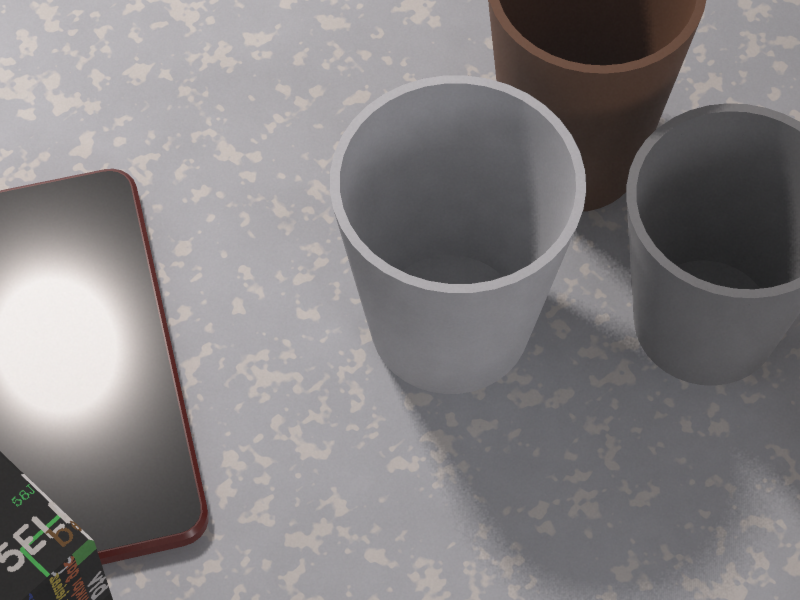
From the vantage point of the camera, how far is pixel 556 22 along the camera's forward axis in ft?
2.327

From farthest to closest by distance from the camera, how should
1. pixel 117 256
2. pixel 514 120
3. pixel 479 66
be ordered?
pixel 479 66 > pixel 117 256 > pixel 514 120

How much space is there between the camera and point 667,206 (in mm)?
679

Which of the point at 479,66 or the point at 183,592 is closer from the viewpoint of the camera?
the point at 183,592

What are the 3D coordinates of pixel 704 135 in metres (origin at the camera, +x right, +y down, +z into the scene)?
(0.096, -0.052, 0.658)

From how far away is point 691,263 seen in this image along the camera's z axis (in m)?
0.711

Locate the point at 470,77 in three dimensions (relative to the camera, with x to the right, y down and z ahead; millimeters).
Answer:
(22, -69, 643)

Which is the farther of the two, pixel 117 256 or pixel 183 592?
pixel 117 256

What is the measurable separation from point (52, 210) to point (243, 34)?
0.102 metres

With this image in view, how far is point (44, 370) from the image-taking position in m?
0.685

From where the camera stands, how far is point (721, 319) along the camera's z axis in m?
0.637

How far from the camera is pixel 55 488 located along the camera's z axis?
0.665 metres

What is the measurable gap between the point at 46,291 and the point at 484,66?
0.586 feet

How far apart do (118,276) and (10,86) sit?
0.310 feet

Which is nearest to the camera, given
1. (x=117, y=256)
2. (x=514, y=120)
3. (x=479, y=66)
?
(x=514, y=120)

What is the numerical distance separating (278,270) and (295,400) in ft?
0.163

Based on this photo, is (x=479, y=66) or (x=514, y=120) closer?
(x=514, y=120)

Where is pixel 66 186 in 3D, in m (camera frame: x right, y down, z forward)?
(-0.115, -0.039, 0.719)

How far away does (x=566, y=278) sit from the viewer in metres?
0.712

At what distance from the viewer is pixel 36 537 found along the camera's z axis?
0.487 meters

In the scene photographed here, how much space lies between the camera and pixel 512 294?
2.025 feet

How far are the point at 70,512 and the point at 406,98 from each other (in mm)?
168

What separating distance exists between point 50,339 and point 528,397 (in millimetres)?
159
